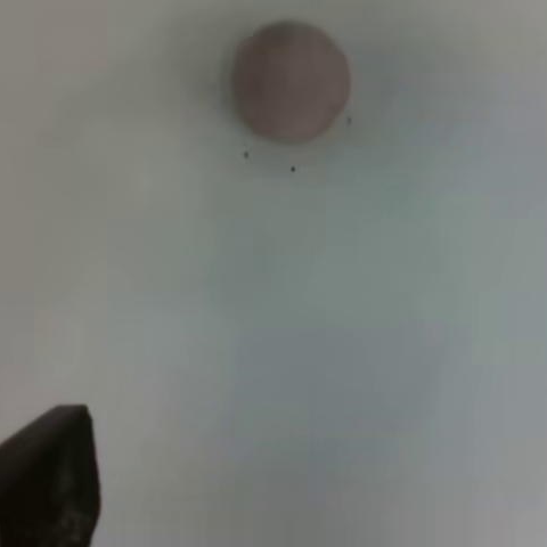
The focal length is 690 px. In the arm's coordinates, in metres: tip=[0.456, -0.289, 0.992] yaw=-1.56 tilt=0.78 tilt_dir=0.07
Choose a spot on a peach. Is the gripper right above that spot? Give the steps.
Peach: pixel (293, 80)
Where the gripper would land: (346, 515)
Offset right in the picture ~ -0.024 m
Offset up in the picture ~ 0.216 m
Picture right, in the arm's axes = (cos(yaw), sin(yaw)) = (cos(-1.56), sin(-1.56)) = (0.011, -1.000)
Picture up, in the arm's axes = (-sin(yaw), cos(yaw)) = (1.000, 0.011)
Move = offset right * picture right + offset up * picture up = -0.024 * (0.011, -1.000) + 0.216 * (1.000, 0.011) = (0.216, 0.026) m
New position = tip + move = (0.456, -0.289) + (0.216, 0.026) = (0.672, -0.263) m
Distance to move = sqrt(0.216**2 + 0.026**2) = 0.218 m
Lined up (within 0.02 m)? 0.218 >= 0.02, so no
